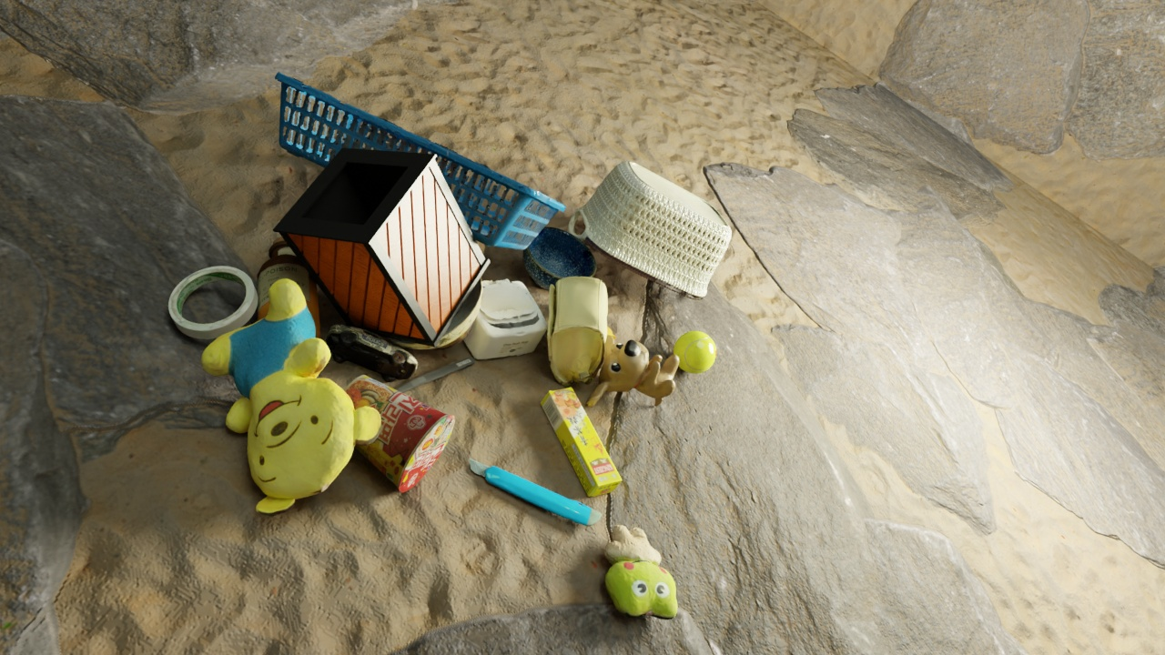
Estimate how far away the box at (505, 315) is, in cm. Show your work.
Endpoints: (467, 332), (545, 332)
Real span ~ 10.5 cm
Apparent span = 545 - 467 = 78 px
Focal length ~ 840 px
Depth = focal length * real span / apparent span = 840 * 10.5 / 78 = 113.1 cm
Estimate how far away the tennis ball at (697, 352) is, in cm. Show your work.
Endpoints: (672, 352), (716, 352)
Real span ~ 6.7 cm
Apparent span = 716 - 672 = 44 px
Depth = focal length * real span / apparent span = 840 * 6.7 / 44 = 127.9 cm
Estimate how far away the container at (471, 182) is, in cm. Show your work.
Endpoints: (280, 103), (544, 228)
Real span ~ 39.3 cm
Apparent span = sqrt((544 - 280)**2 + (228 - 103)**2) = 292 px
Depth = focal length * real span / apparent span = 840 * 39.3 / 292 = 113.1 cm
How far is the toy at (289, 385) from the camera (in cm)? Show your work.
Endpoints: (227, 333), (326, 490)
Real span ~ 19.2 cm
Apparent span = sqrt((326 - 227)**2 + (490 - 333)**2) = 186 px
Depth = focal length * real span / apparent span = 840 * 19.2 / 186 = 86.7 cm
